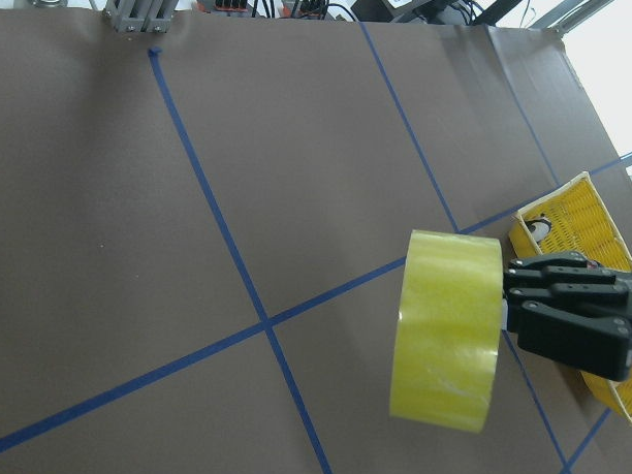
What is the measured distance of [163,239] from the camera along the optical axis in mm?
504

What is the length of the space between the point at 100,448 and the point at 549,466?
2.129ft

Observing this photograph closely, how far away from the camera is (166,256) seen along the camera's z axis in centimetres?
50.0

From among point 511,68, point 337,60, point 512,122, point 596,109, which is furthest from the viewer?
point 596,109

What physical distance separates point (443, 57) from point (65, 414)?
0.864 m

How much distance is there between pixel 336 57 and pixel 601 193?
77.3cm

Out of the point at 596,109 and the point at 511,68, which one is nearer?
the point at 511,68

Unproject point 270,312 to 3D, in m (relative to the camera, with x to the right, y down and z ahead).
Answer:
(-0.052, 0.086, 0.546)

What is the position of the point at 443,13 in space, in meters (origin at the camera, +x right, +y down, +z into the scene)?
(0.287, -0.502, 1.080)

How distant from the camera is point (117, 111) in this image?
52.2 centimetres

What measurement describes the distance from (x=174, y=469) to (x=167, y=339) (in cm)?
11.9

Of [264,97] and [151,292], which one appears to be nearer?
[151,292]

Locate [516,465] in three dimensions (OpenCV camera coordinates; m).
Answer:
(0.290, 0.330, 0.686)

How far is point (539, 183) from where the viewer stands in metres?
0.986

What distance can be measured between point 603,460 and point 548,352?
0.663m

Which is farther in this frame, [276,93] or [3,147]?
[276,93]

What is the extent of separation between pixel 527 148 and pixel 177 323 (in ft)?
2.714

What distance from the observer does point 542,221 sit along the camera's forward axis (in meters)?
0.852

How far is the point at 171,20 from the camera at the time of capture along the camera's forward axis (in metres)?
0.598

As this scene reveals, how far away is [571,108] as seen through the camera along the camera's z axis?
119.8 centimetres

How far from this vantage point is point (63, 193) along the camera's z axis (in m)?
0.463

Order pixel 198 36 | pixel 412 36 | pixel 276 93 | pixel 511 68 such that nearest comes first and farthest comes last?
pixel 198 36 → pixel 276 93 → pixel 412 36 → pixel 511 68

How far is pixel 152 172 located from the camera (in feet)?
1.712
